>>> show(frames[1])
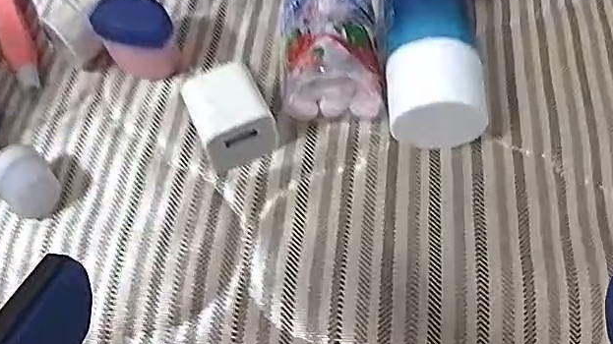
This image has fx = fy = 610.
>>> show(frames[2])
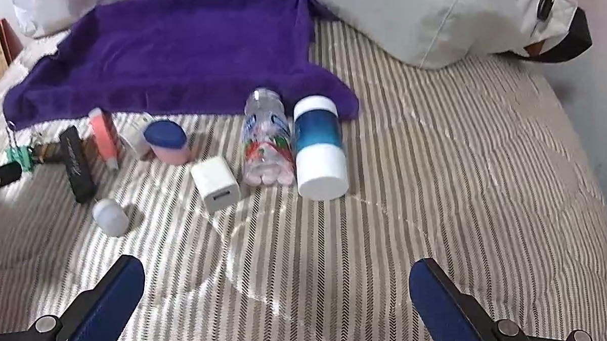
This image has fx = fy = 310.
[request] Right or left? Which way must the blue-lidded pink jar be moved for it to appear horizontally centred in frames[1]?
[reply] right
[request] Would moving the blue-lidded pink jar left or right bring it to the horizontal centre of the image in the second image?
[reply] right
